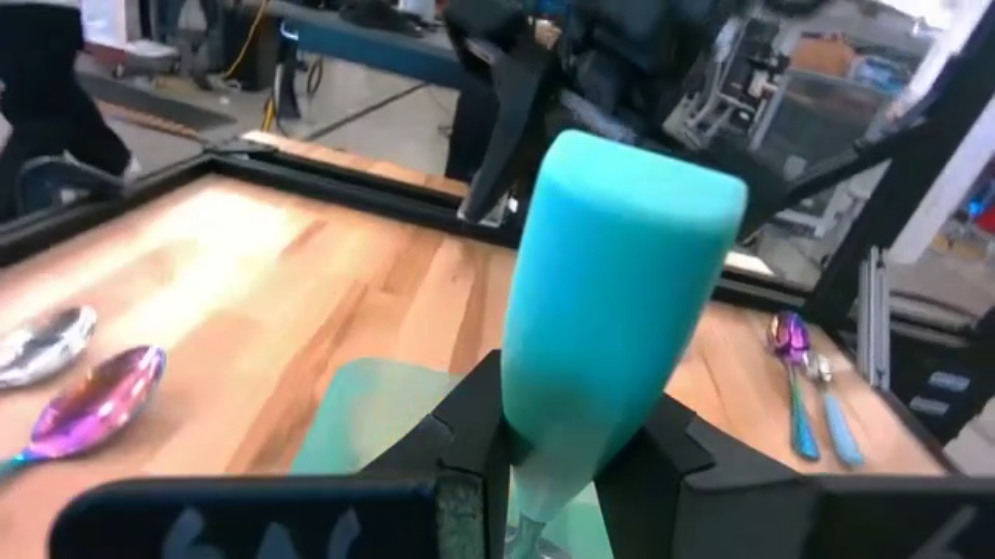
Does dragging the teal handle seen at (802, 440) leftward take it away from the middle of the image?
no

Suppose the image is mirrored across its horizontal midline. Is the light blue handle seen at (848, 451) then right or left of centre?
right

